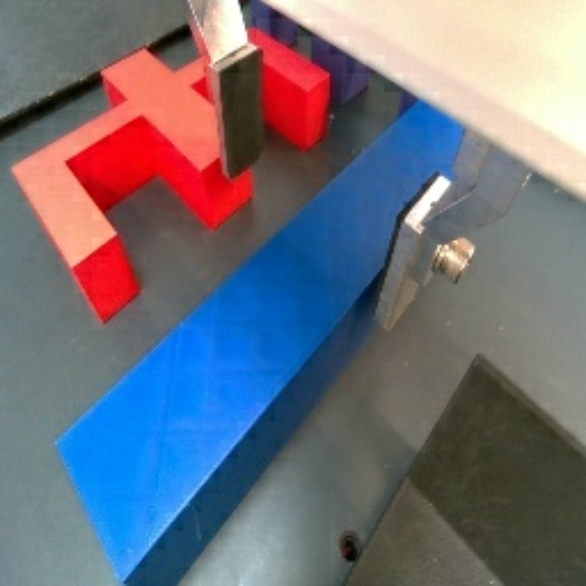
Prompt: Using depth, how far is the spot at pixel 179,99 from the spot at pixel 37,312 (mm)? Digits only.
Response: 108

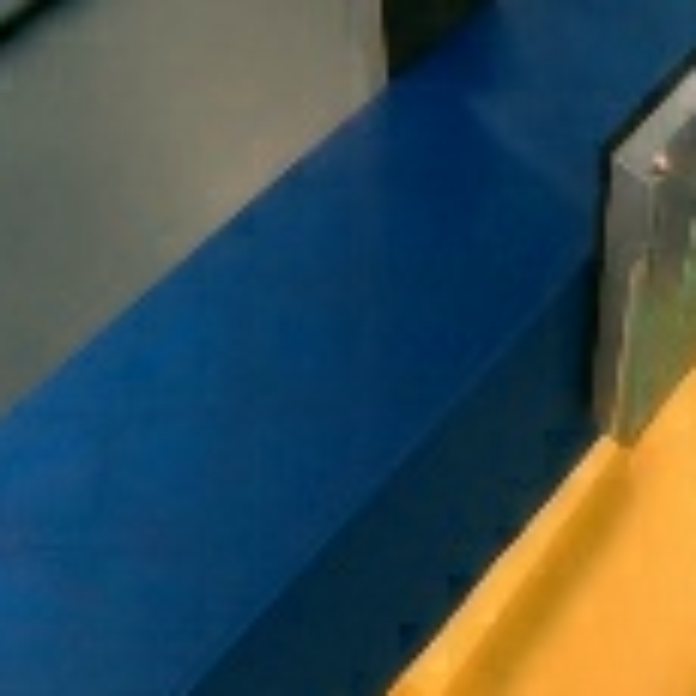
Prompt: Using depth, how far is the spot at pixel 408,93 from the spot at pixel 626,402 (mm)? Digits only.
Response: 44

